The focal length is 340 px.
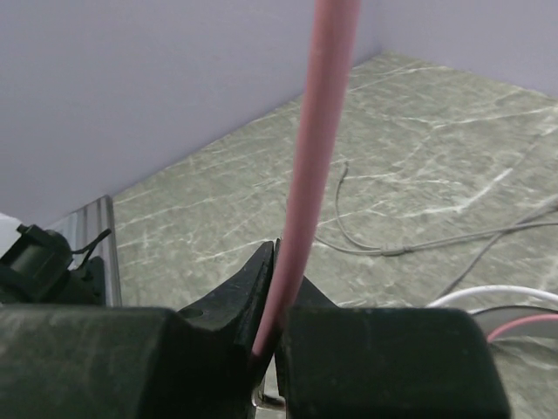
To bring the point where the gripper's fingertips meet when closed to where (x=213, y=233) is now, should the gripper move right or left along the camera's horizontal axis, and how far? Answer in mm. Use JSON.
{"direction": "left", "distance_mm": 107}

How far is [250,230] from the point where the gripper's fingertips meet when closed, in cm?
36.5

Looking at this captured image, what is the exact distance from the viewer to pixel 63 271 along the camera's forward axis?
0.431 m

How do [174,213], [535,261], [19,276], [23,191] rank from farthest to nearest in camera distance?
1. [23,191]
2. [174,213]
3. [19,276]
4. [535,261]

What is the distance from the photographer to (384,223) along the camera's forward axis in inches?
17.39

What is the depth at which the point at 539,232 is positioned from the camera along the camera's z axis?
14.47 inches

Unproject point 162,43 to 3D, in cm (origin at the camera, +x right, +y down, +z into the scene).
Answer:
(-22.4, -30.0, 62.0)

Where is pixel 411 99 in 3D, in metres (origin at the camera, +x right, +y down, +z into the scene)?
(0.232, -0.200, 0.629)

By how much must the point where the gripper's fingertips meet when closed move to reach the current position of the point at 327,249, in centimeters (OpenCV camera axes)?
(5.9, 3.5, 29.1)

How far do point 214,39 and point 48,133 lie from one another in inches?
13.87

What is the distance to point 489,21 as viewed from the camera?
553 mm

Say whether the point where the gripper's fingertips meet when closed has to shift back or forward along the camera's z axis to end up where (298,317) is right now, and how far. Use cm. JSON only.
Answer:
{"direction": "back", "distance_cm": 11.5}

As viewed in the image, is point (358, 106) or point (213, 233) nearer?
point (213, 233)

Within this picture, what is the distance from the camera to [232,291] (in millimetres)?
91

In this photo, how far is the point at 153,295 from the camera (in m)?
0.477

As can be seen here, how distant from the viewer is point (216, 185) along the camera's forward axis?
2.044 ft

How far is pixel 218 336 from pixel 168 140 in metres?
0.728

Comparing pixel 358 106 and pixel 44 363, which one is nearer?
pixel 44 363

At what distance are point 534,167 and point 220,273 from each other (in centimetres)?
43.2

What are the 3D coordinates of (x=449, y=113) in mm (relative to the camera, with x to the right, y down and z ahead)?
(272, -155, 564)

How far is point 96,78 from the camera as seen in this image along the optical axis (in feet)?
1.981

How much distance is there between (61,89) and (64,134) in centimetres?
8.2

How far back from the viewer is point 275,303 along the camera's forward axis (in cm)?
8.2

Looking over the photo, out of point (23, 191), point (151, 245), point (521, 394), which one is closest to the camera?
point (521, 394)

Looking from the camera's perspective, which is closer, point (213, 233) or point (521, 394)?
point (521, 394)

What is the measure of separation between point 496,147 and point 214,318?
524 mm

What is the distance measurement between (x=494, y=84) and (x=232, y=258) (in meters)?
0.528
